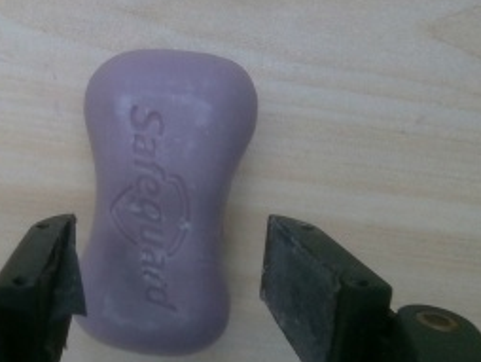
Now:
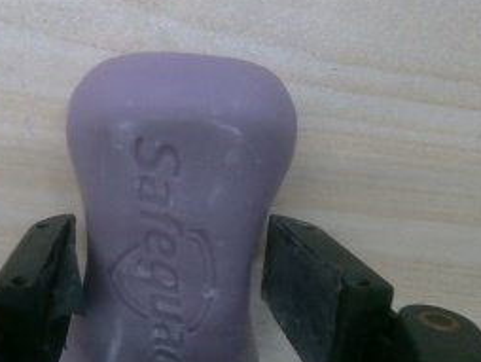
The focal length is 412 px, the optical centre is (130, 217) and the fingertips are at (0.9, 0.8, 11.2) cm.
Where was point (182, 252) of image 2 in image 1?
[164, 192]
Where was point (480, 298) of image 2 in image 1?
[424, 259]
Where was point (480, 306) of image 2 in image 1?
[425, 266]
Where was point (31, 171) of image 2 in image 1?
[57, 144]
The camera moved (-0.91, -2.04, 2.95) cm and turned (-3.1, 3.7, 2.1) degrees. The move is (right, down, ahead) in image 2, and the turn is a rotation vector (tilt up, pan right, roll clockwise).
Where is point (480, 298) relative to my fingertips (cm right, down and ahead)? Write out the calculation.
Match in image 1: (424, 259)
Lens distortion: small
With the camera's turn undone = (424, 259) rotated by (3.1, -3.7, -2.1) degrees = (386, 225)
Parallax in x = 386 - 480 = -94 px
Pixels from centre = 386 - 130 = 256 px
Depth = (focal length * move right - pixels from centre * move ahead) / parallax = (412 * (-0.91) - 256 * 2.95) / (-94) = (-374.92 - 755.2) / (-94) = -1130.12 / (-94) = 12.0 cm
Right of the camera = (x - centre x) * depth / focal length = (480 - 130) * 12.0 / 412 = 10.2 cm
Down from the camera = (y - centre y) * depth / focal length = (298 - 217) * 12.0 / 412 = 2.4 cm
Offset = (right, down, depth) - fingertips = (10.2, 2.4, 12.0) - (0.9, 0.8, 11.2) = (9.3, 1.6, 0.8) cm
Would the fingertips close on that exact spot? no
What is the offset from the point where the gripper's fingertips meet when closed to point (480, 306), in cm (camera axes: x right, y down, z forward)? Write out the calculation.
Match in image 1: (425, 266)
Lens distortion: small
With the camera's turn undone = (425, 266) rotated by (3.1, -3.7, -2.1) degrees = (386, 232)
Parallax in x = 386 - 480 = -94 px
Pixels from centre = 386 - 130 = 256 px
Depth = (focal length * move right - pixels from centre * move ahead) / parallax = (412 * (-0.91) - 256 * 2.95) / (-94) = (-374.92 - 755.2) / (-94) = -1130.12 / (-94) = 12.0 cm
Right of the camera = (x - centre x) * depth / focal length = (480 - 130) * 12.0 / 412 = 10.2 cm
Down from the camera = (y - centre y) * depth / focal length = (306 - 217) * 12.0 / 412 = 2.6 cm
Offset = (right, down, depth) - fingertips = (10.2, 2.6, 12.0) - (0.9, 0.8, 11.2) = (9.3, 1.8, 0.8) cm
Would the fingertips close on that exact spot? no
